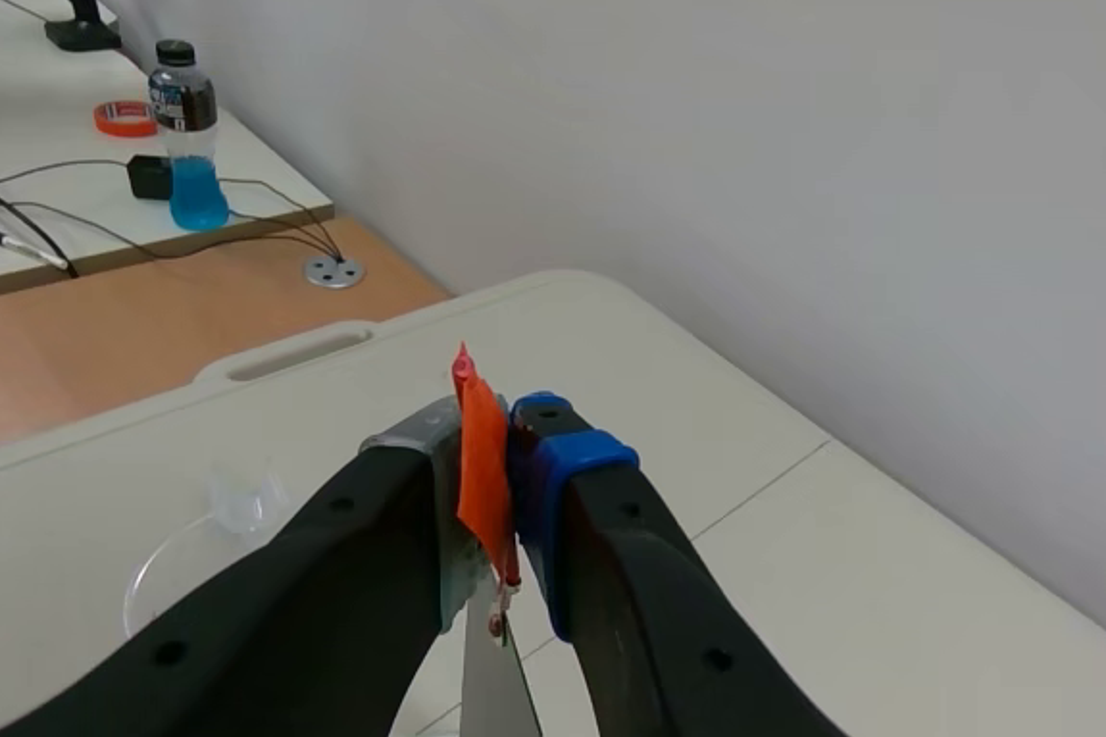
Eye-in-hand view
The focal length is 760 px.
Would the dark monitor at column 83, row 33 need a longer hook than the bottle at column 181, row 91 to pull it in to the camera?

yes

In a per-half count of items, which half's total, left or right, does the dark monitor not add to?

right

